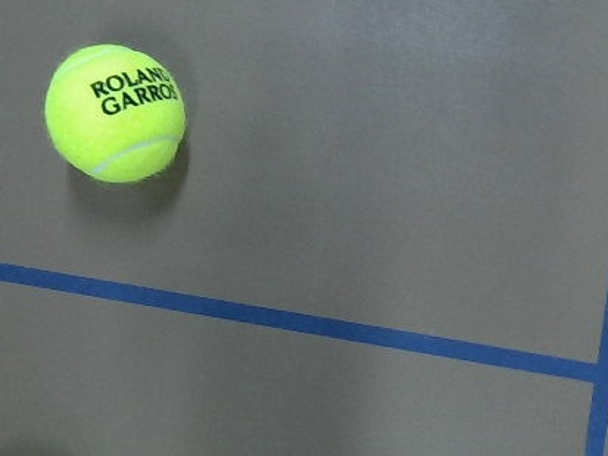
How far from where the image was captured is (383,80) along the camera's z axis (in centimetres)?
37.9

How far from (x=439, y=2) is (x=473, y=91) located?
0.177 ft

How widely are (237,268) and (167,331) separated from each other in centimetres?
5.3

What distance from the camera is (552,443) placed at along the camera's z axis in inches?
13.78

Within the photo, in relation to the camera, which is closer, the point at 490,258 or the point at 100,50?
the point at 100,50

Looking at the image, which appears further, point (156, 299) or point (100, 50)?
point (156, 299)

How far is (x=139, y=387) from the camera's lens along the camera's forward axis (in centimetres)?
37.7

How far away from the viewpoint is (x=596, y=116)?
0.364 meters

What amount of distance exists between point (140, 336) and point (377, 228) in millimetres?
145

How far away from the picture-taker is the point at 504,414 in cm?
35.4

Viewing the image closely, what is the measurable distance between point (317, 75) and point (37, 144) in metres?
0.165

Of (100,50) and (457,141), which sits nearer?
(100,50)

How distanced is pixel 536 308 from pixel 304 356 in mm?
128

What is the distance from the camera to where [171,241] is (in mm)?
383

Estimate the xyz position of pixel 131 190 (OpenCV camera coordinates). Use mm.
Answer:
(-97, -21, 389)

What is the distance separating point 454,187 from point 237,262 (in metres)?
0.126

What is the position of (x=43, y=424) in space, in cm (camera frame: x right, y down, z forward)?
(-14.6, 11.0, 38.1)

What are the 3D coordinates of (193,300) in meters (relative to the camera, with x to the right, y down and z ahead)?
(-0.061, 0.041, 0.378)

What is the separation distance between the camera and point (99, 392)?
1.244 ft

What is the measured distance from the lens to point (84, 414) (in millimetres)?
379

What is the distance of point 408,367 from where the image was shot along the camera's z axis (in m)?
0.362
